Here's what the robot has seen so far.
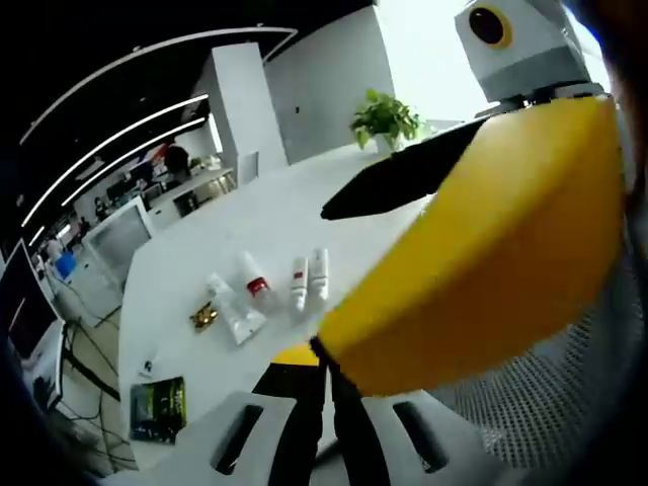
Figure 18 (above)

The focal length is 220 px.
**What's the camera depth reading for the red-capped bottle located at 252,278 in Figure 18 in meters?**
~0.352 metres

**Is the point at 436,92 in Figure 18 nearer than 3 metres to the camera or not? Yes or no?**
Yes

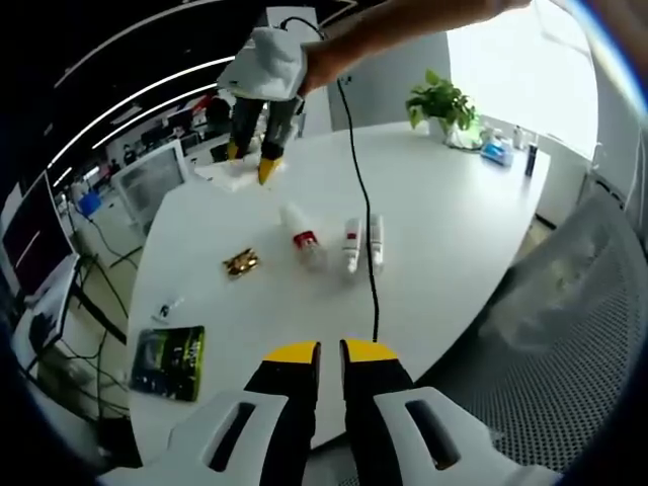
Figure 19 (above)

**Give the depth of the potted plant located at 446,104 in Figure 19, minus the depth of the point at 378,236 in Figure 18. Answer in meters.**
0.331 metres

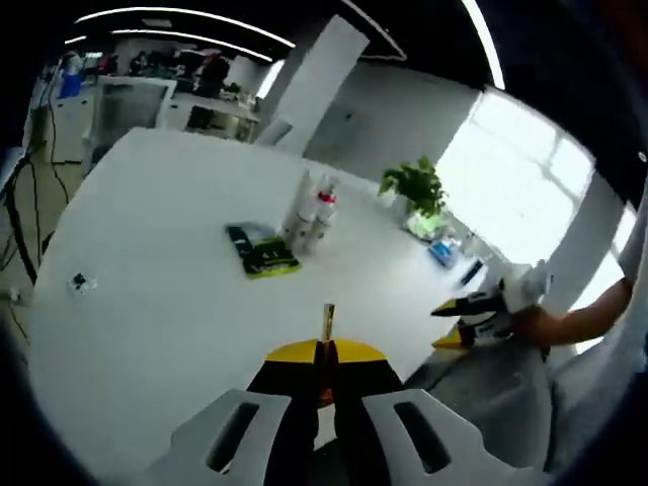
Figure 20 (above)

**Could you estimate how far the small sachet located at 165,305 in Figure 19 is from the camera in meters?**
~0.289 metres

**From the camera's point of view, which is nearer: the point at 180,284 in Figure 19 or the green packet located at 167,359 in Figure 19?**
The green packet located at 167,359 in Figure 19

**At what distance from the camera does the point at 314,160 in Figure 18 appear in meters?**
~1.289 metres

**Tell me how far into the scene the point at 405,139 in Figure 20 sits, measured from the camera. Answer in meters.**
~2.510 metres

